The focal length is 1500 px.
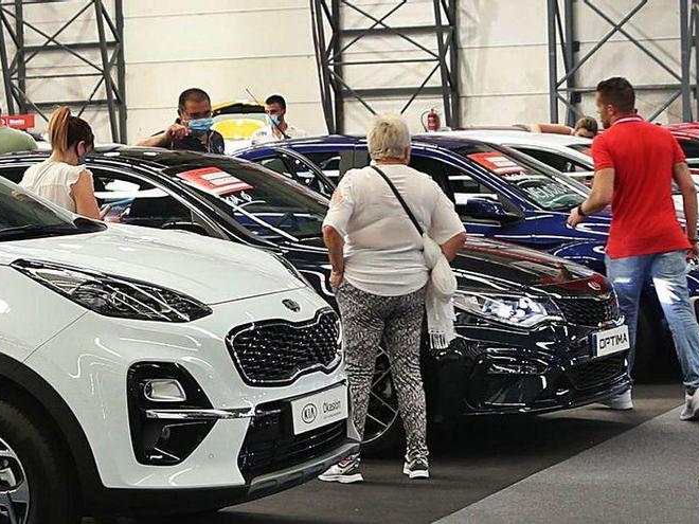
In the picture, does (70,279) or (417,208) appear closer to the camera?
(70,279)

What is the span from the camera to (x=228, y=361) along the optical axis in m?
4.89

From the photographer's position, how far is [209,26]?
24864 mm

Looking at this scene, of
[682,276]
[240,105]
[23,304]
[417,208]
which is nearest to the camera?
[23,304]

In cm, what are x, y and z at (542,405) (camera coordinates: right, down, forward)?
(89, 66, 692)

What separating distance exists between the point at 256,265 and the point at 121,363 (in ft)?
3.09

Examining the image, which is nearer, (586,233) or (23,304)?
(23,304)

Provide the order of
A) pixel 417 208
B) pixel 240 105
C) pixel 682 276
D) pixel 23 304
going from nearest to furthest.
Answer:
pixel 23 304
pixel 417 208
pixel 682 276
pixel 240 105

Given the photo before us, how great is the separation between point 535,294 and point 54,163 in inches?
93.9

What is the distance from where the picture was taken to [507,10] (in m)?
23.3

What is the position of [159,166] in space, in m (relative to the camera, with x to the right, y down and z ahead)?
(-0.94, -0.47, 7.35)

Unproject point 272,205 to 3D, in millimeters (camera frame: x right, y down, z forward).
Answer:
(-384, -281, 7469)

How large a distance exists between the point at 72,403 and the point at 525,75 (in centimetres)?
1901

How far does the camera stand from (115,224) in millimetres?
6026

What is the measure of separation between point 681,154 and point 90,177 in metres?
3.19

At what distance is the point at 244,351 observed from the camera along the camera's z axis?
4.97 meters

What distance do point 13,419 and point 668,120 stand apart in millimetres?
18823

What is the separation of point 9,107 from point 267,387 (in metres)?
21.6

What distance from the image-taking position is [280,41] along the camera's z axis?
2460cm

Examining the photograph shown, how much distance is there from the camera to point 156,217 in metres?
7.30

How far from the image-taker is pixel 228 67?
81.5ft

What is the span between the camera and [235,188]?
7.44 meters

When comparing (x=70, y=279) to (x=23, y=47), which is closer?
(x=70, y=279)
